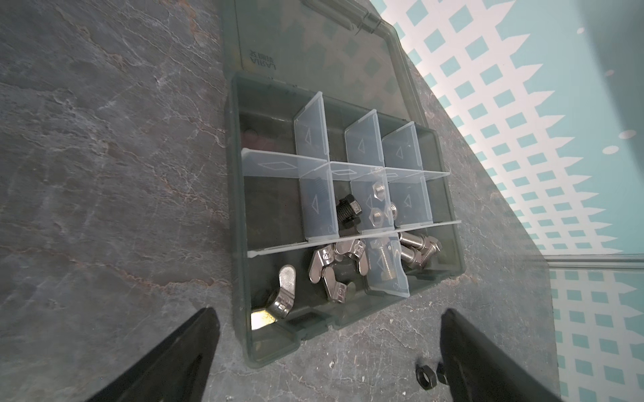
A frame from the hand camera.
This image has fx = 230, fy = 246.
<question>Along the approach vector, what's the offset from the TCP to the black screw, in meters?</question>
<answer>Approx. 0.146 m.</answer>
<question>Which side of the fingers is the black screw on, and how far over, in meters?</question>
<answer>Right 0.026 m.</answer>
